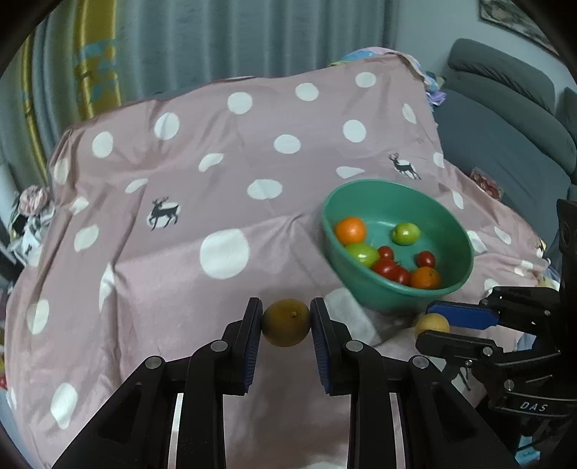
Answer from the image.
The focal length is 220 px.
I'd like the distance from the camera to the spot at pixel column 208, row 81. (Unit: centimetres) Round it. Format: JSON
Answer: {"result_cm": 70}
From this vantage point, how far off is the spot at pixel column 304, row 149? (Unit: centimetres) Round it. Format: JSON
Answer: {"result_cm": 53}
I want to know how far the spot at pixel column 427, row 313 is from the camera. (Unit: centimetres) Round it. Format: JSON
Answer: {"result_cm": 14}
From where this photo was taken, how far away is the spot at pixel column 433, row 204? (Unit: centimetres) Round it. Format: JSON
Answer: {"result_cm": 28}
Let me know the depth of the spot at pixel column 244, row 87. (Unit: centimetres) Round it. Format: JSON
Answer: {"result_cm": 49}
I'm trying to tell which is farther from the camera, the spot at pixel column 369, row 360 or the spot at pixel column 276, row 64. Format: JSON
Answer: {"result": "spot at pixel column 276, row 64"}
